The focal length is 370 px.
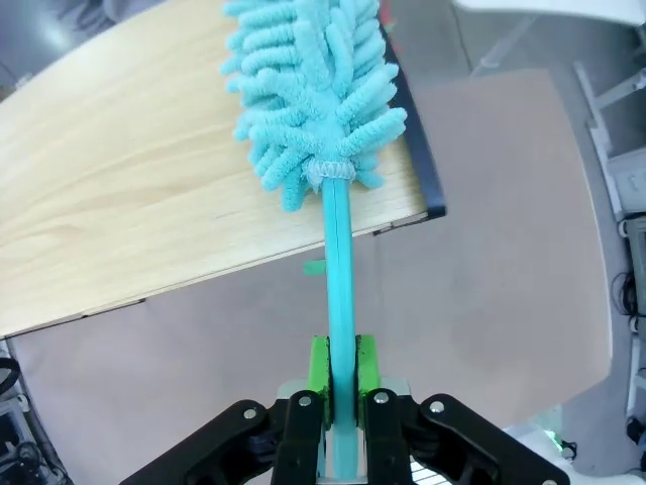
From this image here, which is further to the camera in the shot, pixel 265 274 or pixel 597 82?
pixel 597 82

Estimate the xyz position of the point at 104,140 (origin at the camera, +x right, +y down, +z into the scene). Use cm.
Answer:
(-14.6, -7.4, 20.9)

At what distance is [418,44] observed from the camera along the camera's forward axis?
1.345 m

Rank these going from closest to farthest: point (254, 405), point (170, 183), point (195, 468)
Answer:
point (195, 468), point (254, 405), point (170, 183)

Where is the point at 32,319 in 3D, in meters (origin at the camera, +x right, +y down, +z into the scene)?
(-0.221, 0.053, 0.213)

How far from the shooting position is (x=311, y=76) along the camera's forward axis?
133 mm

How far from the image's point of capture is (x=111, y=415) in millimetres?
571

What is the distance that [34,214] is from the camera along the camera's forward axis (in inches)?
8.36

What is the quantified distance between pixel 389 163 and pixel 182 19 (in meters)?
0.175

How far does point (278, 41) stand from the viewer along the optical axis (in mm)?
140

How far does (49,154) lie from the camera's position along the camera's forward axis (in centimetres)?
21.1

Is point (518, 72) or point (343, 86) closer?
point (343, 86)

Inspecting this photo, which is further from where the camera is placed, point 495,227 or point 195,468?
point 495,227

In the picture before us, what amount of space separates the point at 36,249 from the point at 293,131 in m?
0.219

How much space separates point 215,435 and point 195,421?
56.7 centimetres

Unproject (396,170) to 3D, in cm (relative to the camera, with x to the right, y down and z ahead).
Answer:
(4.2, -4.5, 19.8)

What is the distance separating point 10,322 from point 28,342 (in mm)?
532

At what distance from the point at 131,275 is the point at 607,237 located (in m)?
1.833

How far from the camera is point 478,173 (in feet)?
1.742

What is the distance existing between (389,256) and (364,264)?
0.039m

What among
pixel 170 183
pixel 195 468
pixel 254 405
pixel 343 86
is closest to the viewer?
pixel 195 468

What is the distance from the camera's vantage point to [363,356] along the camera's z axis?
0.132m

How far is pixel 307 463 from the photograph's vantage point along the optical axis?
0.266ft
